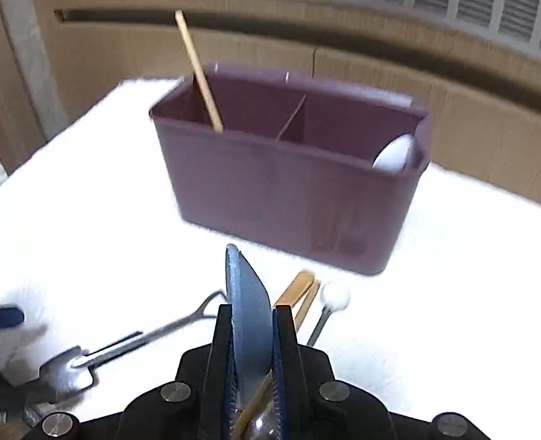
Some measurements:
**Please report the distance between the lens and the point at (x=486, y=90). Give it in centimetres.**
Looks like 30.0 cm.

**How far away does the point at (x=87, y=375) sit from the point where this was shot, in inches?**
I'd estimate 8.9 in.

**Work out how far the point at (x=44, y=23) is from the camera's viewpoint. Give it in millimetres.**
515 mm, roughly.

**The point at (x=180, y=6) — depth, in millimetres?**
Around 387 mm.

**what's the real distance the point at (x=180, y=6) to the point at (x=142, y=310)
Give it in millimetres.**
About 333 mm.

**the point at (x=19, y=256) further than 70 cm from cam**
no

